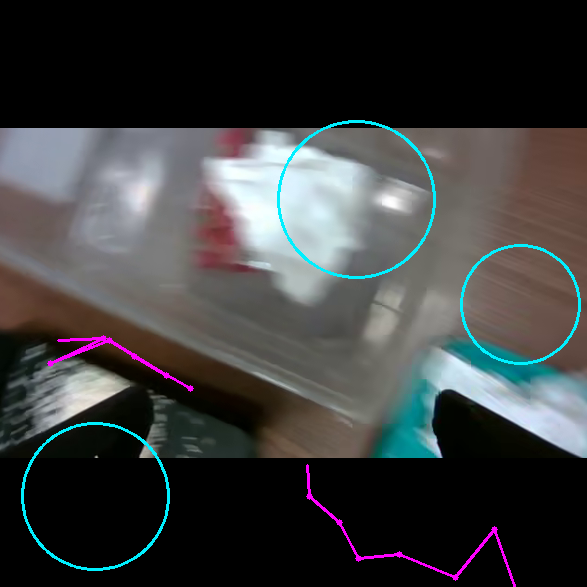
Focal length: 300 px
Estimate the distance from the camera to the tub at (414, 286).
Approx. 26.0 cm.

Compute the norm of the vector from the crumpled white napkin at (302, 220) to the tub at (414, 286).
Approx. 11.2 cm.

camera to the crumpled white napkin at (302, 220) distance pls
Approx. 24.6 cm.

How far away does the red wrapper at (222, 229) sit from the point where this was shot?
Approx. 23.6 cm.

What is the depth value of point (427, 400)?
Approx. 25.0 cm.

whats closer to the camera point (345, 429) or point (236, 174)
Point (236, 174).

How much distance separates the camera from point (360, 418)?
Approx. 25.9 cm.

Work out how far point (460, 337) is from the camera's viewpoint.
Approx. 25.2 cm.

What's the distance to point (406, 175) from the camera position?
Approx. 26.6 cm.

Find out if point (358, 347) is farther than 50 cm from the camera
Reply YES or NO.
NO.

